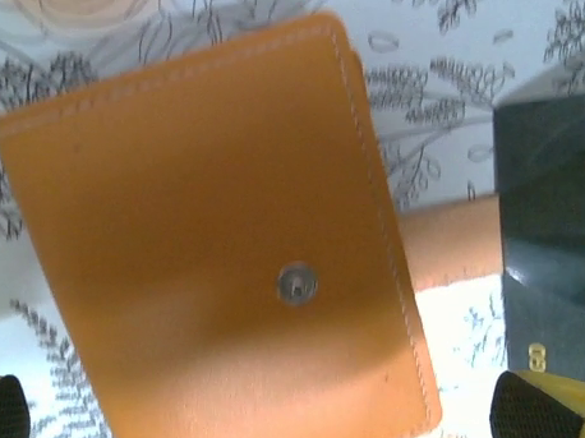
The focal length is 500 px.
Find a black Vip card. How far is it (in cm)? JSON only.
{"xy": [574, 156], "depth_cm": 11.7}
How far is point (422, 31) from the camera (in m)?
0.11
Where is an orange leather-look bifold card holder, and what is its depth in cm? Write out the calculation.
Location: (202, 192)
Opposite edges: (70, 331), (395, 223)
Size in the image = sqrt((395 - 70)**2 + (331 - 223)**2) = 342 px
Actual size ~ 7.3 cm
Distance = focal length * actual size / size in the image = 500 * 7.3 / 342 = 10.7 cm
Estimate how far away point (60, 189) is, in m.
0.10
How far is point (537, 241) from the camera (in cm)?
12.4
